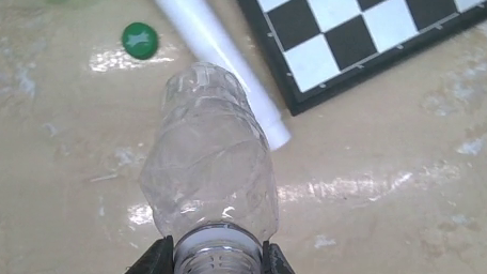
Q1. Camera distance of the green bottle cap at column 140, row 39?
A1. approximately 35.1 centimetres

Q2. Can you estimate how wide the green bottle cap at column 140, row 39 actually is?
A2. approximately 3.0 centimetres

